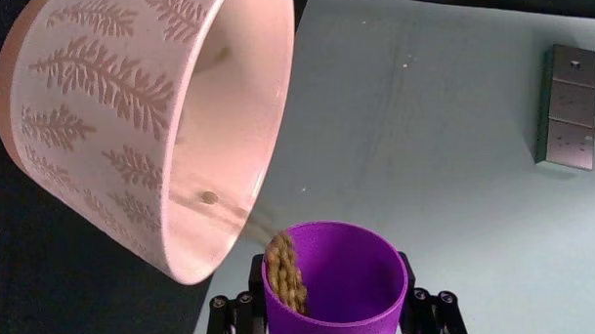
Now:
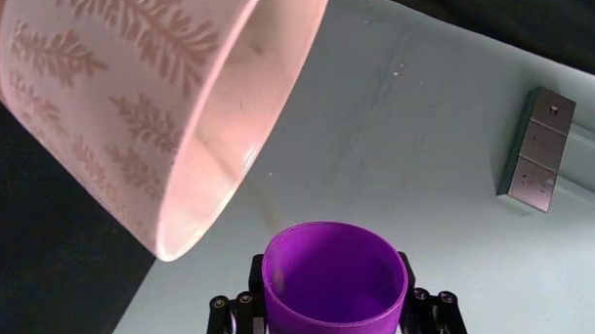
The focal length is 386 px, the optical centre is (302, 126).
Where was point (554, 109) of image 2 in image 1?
[576, 64]
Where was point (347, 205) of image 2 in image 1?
[385, 205]
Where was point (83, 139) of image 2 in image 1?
[91, 192]
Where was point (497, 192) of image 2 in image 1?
[535, 160]
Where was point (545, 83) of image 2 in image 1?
[560, 40]
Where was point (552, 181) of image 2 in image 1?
[591, 137]
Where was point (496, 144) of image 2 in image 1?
[523, 112]
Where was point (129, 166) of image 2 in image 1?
[129, 207]
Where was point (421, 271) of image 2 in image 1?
[474, 255]
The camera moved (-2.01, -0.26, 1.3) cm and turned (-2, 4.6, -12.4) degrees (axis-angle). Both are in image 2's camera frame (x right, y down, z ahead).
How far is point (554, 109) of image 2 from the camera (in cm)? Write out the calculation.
In image 1: (576, 64)
Lens distortion: small
With the camera's turn undone = (576, 64) rotated by (2, -4.6, 12.4) degrees = (541, 108)
Disparity in x = 541 - 554 = -13 px
Pixels from centre = 541 - 302 = 239 px
Depth = (focal length · move right - pixels from centre · move ahead) / disparity = (386 · (-2.01) - 239 · 1.3) / (-13) = (-775.86 - 310.7) / (-13) = -1086.56 / (-13) = 83.6 cm
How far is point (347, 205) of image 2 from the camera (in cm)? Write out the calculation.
In image 1: (385, 205)
Lens distortion: small
With the camera's turn undone = (385, 205) rotated by (2, -4.6, 12.4) degrees = (336, 203)
Disparity in x = 336 - 347 = -11 px
Pixels from centre = 336 - 302 = 34 px
Depth = (focal length · move right - pixels from centre · move ahead) / disparity = (386 · (-2.01) - 34 · 1.3) / (-11) = (-775.86 - 44.2) / (-11) = -820.06 / (-11) = 74.6 cm
